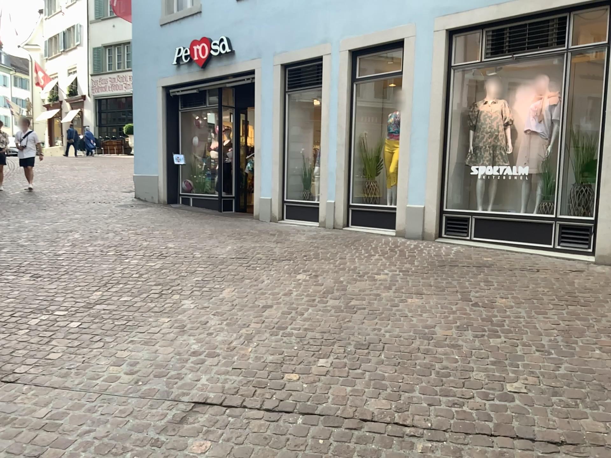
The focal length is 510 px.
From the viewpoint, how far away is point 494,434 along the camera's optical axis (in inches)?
96.4

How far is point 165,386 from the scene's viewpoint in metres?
3.00

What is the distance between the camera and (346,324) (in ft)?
12.6

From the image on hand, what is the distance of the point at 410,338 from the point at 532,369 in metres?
0.80

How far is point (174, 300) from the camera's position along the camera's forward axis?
447cm

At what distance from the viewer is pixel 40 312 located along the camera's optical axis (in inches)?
170

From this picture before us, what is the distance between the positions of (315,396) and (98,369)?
1.43 m

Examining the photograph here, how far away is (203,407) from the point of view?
2.75 meters

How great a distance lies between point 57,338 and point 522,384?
125 inches

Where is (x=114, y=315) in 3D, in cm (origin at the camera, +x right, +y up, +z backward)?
(-152, -70, -417)

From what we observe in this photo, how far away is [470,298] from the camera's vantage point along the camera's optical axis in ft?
14.1

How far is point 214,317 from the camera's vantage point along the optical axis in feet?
13.3

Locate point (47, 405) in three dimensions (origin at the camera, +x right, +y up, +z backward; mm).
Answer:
(-1412, -985, -2850)

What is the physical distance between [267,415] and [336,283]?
2.26 m

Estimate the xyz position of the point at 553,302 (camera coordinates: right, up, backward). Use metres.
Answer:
(2.05, -0.60, -4.12)

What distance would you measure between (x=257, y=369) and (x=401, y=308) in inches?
57.9

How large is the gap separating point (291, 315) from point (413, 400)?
4.90 ft

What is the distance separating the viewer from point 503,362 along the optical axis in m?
3.14
